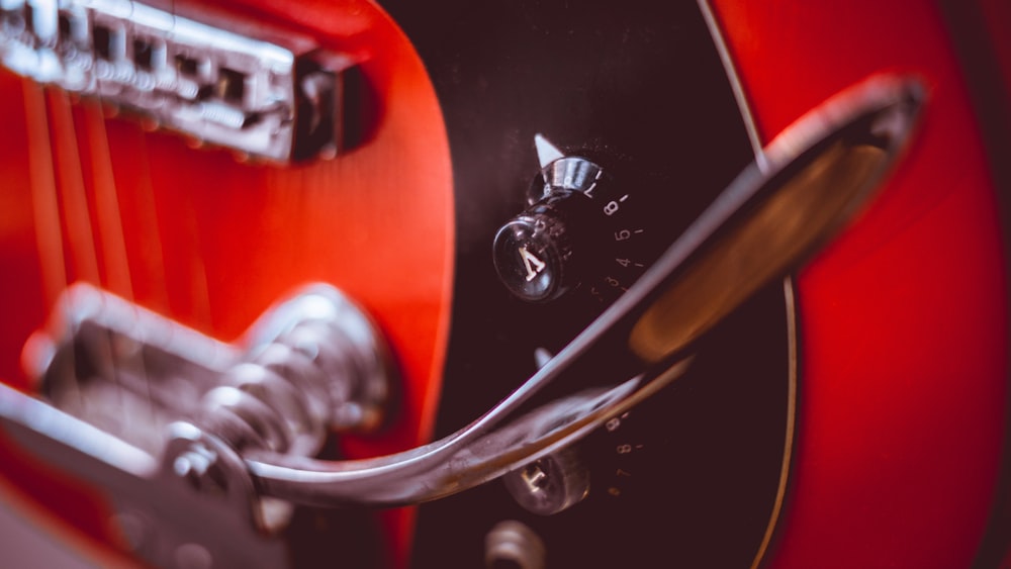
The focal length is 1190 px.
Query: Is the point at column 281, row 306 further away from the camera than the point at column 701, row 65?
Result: Yes.
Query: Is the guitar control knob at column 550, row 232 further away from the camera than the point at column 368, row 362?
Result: No.
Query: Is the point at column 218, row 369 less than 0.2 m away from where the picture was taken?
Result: No.
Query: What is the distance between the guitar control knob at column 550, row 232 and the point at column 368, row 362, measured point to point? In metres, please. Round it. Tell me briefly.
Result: Roughly 0.07 m in a straight line.
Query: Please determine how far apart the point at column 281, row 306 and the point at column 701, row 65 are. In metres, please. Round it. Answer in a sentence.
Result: The distance is about 0.12 m.
